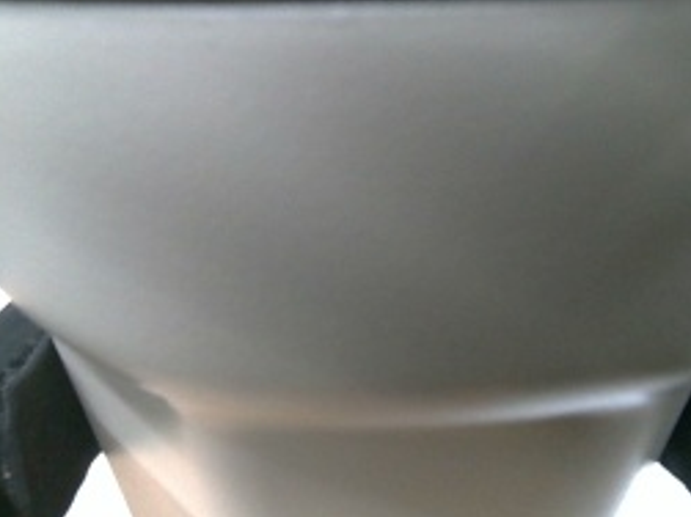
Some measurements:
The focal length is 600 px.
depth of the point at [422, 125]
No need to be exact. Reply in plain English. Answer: From the viewpoint of this photo, the point at [422, 125] is 0.04 metres away.
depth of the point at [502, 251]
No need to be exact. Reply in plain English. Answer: From the viewpoint of this photo, the point at [502, 251] is 0.04 metres away.
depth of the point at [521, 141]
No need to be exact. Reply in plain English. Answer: From the viewpoint of this photo, the point at [521, 141] is 0.04 metres away.
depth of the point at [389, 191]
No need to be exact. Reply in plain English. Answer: From the viewpoint of this photo, the point at [389, 191] is 0.04 metres away.
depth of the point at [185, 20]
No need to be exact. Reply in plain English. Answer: From the viewpoint of this photo, the point at [185, 20] is 0.03 metres away.
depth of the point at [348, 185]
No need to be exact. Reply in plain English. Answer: From the viewpoint of this photo, the point at [348, 185] is 0.04 metres away.
